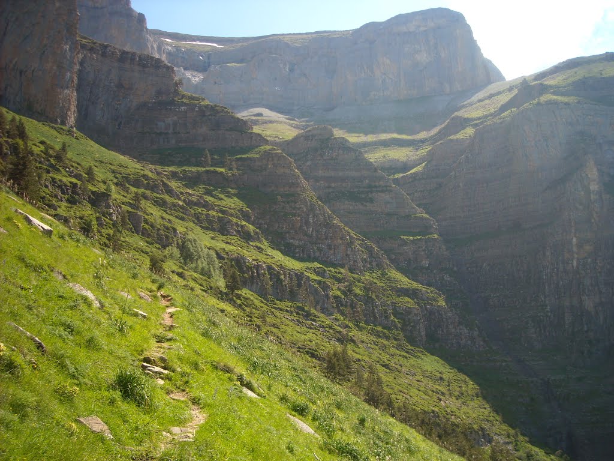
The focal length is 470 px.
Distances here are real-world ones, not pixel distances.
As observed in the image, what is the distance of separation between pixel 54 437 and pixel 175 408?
4.38 metres

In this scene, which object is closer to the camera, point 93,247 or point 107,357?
point 107,357

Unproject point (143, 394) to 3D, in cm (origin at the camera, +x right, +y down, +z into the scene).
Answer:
(-469, 467, 1355)

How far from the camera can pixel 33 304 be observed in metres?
15.5

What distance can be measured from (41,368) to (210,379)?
6724 millimetres

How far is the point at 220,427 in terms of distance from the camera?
14.4 meters

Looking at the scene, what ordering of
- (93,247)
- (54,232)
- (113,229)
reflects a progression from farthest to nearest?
(113,229), (93,247), (54,232)

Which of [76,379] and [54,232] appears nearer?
[76,379]

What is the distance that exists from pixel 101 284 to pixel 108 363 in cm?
858

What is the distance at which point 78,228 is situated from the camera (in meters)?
62.0

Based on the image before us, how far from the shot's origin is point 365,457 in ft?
60.9

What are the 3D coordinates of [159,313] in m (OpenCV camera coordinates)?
(-7.64, 4.26, 24.47)

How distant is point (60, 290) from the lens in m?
17.8

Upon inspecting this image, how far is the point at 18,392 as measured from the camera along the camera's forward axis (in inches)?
425

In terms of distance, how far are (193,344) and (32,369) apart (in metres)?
9.29

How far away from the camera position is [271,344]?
3888 cm

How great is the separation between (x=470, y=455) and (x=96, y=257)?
189 feet

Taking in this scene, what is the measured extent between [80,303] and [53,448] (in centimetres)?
855

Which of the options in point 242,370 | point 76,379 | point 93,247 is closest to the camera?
point 76,379

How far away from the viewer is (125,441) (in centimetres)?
1164

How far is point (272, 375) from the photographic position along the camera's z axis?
24.4 m

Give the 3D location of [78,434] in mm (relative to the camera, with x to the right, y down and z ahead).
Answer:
(-5188, 4630, 10742)
